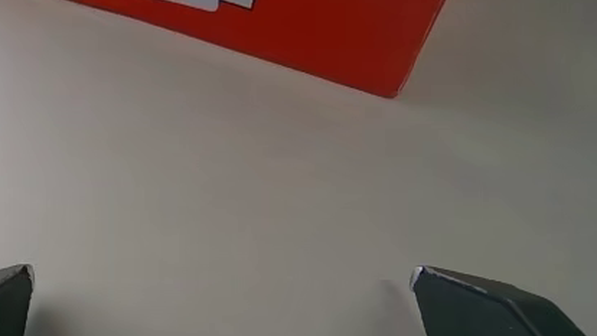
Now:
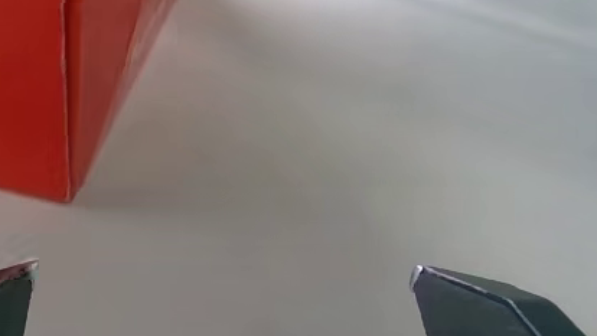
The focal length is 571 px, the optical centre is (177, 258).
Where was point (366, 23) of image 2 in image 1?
out of view
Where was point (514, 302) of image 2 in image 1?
on the gripper
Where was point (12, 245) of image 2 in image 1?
[333, 133]
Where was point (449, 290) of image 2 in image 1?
on the gripper
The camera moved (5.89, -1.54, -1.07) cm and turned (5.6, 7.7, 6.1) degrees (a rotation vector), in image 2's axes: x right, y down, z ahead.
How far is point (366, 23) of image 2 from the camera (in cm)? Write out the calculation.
Match in image 1: out of view, so can't triangulate
Depth by eye ≈ 25.7 cm
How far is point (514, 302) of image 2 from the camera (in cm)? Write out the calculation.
Match in image 1: it moves with the camera, so can't triangulate
Depth by eye ≈ 7.7 cm
